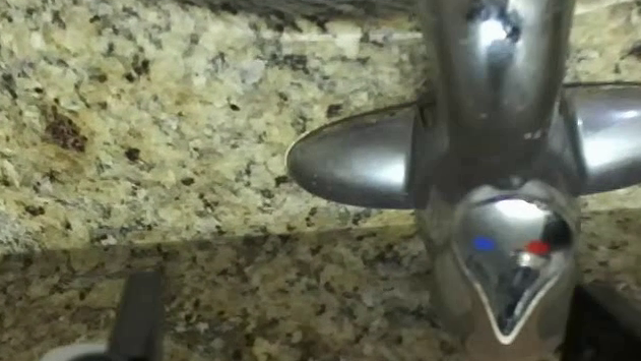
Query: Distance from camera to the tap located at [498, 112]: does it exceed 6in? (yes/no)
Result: yes
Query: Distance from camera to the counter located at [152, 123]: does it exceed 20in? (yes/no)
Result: no
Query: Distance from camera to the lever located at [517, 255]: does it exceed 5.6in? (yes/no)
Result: yes
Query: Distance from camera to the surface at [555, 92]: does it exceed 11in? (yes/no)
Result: no
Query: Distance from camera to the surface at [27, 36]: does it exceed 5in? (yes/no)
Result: yes
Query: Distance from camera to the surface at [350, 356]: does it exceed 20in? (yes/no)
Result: no
